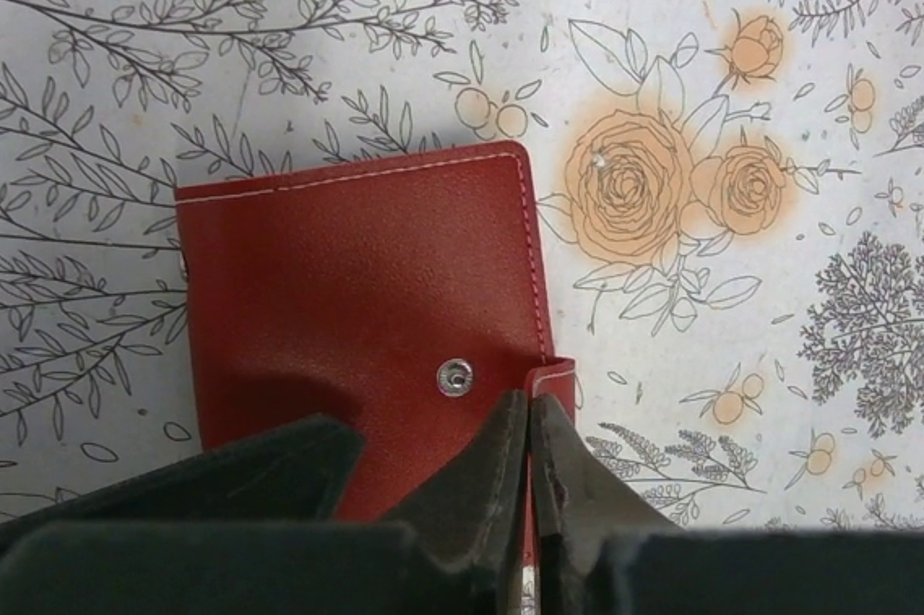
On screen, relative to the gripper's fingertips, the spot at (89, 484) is lower.
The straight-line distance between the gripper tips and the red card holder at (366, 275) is 4.5 cm.
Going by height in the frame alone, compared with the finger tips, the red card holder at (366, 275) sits higher.
